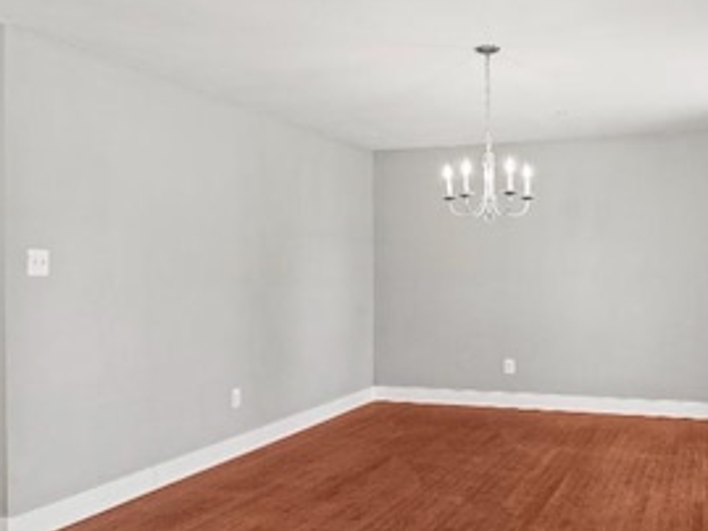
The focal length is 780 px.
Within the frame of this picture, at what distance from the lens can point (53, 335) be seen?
422 cm

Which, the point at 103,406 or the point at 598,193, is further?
the point at 598,193

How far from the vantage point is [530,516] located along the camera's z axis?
409cm

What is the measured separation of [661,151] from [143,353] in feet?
15.2

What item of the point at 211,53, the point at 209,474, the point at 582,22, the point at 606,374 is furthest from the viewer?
the point at 606,374

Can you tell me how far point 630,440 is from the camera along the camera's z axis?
5.76 m

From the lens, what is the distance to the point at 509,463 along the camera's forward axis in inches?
205

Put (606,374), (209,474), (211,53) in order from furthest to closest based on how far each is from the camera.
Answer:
1. (606,374)
2. (209,474)
3. (211,53)

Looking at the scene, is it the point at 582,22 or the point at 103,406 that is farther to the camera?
the point at 103,406

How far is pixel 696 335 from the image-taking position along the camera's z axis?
21.3ft

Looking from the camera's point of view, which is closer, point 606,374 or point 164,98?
point 164,98

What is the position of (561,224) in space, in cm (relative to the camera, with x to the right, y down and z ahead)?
(196, -38, 704)

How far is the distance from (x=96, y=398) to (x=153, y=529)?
80 cm

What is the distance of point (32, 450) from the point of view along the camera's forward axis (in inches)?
161

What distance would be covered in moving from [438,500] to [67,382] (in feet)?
6.92

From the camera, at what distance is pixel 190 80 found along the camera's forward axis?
197 inches

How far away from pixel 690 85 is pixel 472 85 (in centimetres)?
142

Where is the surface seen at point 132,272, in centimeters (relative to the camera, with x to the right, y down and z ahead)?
(-125, 4, 475)

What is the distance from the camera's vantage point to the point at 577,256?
699cm

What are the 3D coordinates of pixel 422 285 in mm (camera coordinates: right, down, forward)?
(709, 196, 7634)

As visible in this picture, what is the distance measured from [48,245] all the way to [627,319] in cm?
481

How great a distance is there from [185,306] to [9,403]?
139 centimetres

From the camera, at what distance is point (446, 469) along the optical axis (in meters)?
5.13
